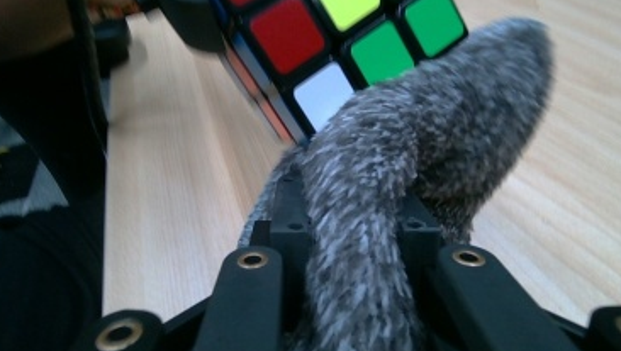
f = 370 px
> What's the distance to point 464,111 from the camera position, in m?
0.089 m
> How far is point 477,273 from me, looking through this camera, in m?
0.065 m
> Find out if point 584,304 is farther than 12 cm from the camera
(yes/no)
Yes
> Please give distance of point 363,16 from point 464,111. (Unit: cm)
5.7 cm
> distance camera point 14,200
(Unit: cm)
111.9 cm
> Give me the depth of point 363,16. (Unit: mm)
126 mm
